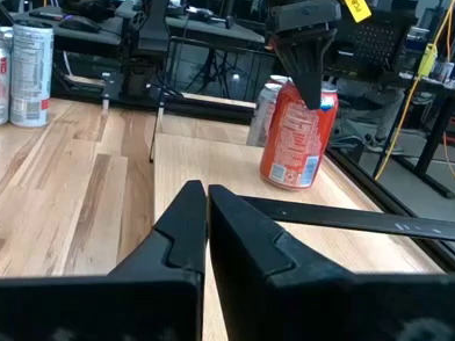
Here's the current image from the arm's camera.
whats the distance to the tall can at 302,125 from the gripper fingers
33.6 cm
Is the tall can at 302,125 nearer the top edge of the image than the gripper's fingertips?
yes
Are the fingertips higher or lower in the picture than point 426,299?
higher
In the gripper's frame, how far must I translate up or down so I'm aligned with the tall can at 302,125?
8.4 cm down
